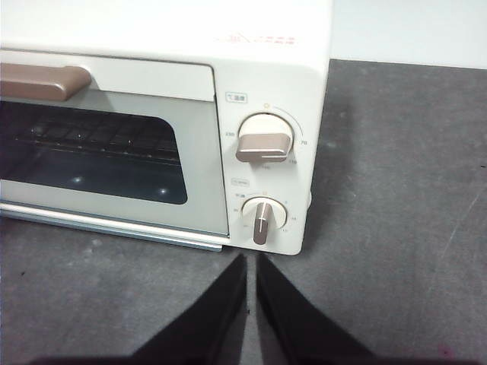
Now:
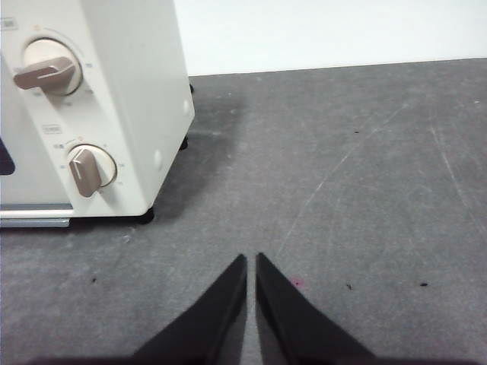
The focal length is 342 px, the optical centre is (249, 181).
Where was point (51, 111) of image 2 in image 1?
[246, 169]
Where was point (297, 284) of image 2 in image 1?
[444, 352]
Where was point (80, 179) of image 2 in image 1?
[260, 232]
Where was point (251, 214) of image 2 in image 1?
[386, 258]
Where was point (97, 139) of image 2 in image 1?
[279, 196]
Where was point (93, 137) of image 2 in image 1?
[276, 193]
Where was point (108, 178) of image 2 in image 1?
[277, 226]
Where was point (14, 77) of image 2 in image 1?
[238, 153]
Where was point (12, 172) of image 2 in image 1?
[183, 202]
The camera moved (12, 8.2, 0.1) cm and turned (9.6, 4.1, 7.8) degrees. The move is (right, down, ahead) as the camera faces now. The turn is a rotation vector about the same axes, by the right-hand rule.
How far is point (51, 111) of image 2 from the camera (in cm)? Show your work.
In image 1: (246, 169)
Lens distortion: small
Corrected for the turn = (246, 169) rotated by (-9.6, -4.1, -7.8) degrees = (224, 229)
Parallax in x = 224 - 51 = 173 px
Pixels from centre = 224 - 249 = -25 px
Depth = (focal length × move right - pixels from centre × move ahead) / parallax = (342 × 12 - (-25) × 0.1) / 173 = (4104 - (-2.5)) / 173 = 4106.5 / 173 = 23.7 cm
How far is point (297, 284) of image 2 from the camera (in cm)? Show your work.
In image 1: (444, 352)
Lens distortion: small
Corrected for the turn = (444, 352) rotated by (-9.6, -4.1, -7.8) degrees = (456, 392)
Parallax in x = 456 - 297 = 159 px
Pixels from centre = 456 - 249 = 207 px
Depth = (focal length × move right - pixels from centre × move ahead) / parallax = (342 × 12 - 207 × 0.1) / 159 = (4104 - 20.7) / 159 = 4083.3 / 159 = 25.7 cm
